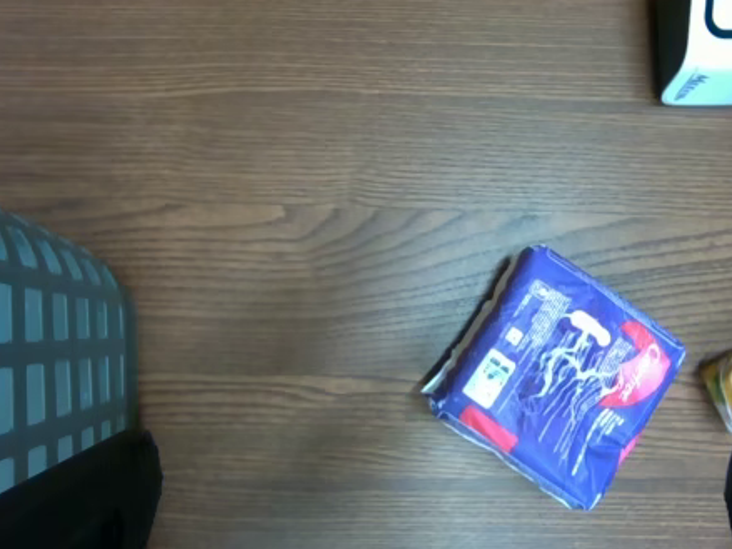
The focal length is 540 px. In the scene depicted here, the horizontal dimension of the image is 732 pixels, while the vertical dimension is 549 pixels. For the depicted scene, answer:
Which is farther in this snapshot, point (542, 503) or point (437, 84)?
point (437, 84)

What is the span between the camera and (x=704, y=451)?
373mm

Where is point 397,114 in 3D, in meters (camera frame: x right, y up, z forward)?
(0.025, 0.123, 0.413)

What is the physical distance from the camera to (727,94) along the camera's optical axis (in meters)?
0.375

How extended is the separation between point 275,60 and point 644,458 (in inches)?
16.03

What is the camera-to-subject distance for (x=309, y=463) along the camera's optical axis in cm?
39.3

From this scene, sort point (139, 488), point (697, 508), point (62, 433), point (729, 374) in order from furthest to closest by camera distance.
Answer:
1. point (697, 508)
2. point (729, 374)
3. point (62, 433)
4. point (139, 488)

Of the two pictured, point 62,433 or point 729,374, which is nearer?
point 62,433

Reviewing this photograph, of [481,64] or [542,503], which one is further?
[481,64]

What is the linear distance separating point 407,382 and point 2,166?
0.336 meters

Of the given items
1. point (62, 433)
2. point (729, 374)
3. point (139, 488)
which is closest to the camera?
point (139, 488)

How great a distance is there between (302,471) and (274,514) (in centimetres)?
3.5

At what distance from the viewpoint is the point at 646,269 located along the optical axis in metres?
0.389

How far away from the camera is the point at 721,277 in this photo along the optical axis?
1.260ft

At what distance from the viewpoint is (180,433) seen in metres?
0.401

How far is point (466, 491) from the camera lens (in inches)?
15.06

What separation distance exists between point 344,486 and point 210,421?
4.14 inches

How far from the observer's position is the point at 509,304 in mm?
340

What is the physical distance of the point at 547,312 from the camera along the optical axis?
334mm

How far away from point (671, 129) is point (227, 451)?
1.354 ft

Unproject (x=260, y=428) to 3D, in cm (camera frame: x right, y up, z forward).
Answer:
(-7.3, -10.9, 39.7)

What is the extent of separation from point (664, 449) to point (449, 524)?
0.167 m

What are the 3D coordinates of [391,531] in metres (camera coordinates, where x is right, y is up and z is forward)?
(0.018, -0.181, 0.384)
